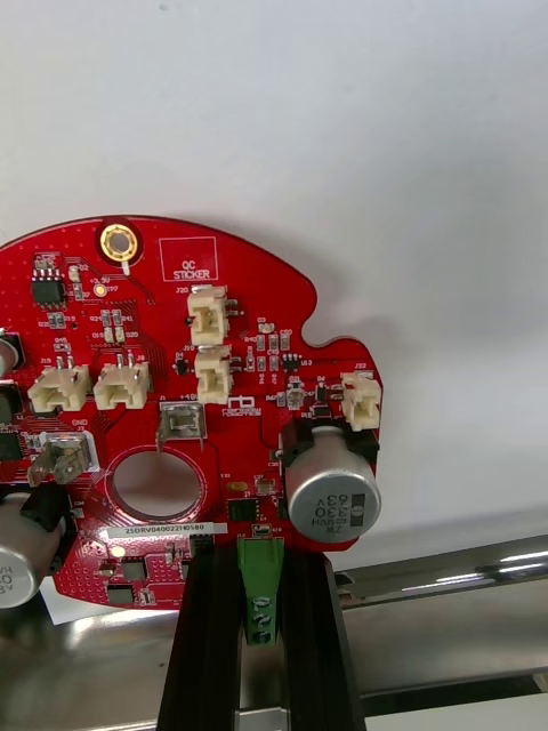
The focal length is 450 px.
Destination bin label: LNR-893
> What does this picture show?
A red circuit board with white connectors and large silver capacitors lies on a pale surface, with a dark gripper with a green part at the bottom edge.
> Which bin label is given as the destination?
LNR-893
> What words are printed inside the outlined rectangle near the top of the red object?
The words "QC STICKER" are printed there.
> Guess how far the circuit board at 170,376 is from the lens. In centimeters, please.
The picture puts the circuit board at 170,376 at a depth of 9 cm.
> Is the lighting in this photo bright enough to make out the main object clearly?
Yes, it is well lit
